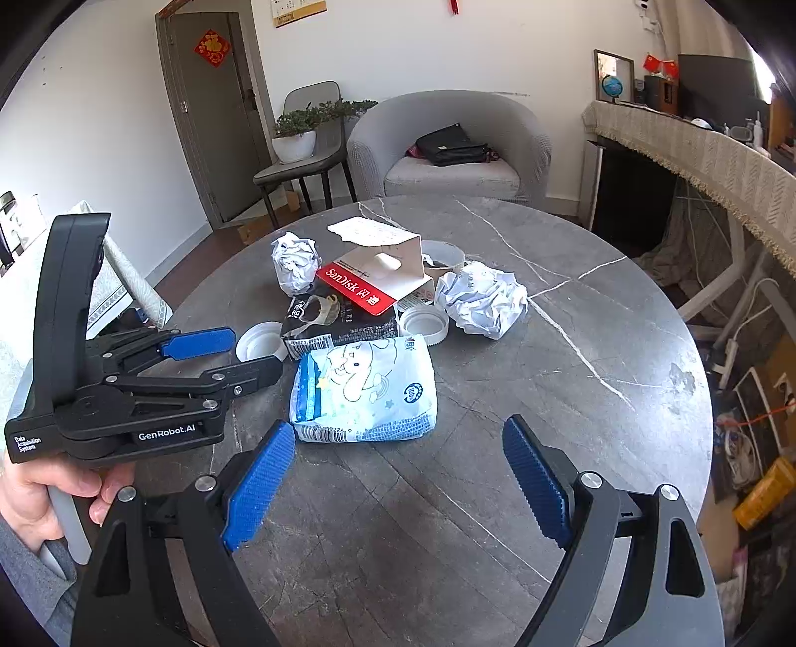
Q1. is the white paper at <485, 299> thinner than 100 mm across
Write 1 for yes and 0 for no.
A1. 1

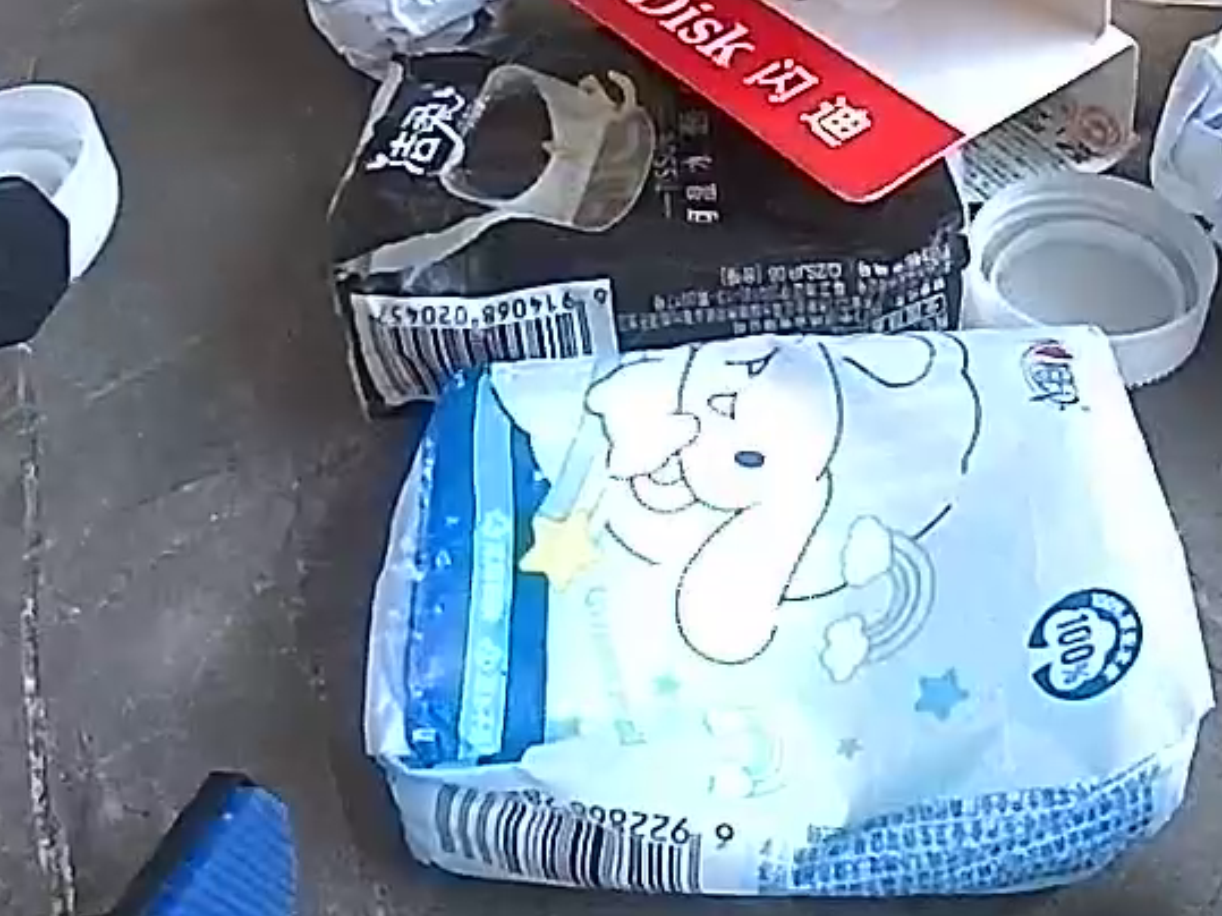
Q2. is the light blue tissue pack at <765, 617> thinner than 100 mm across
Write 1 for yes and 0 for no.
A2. 1

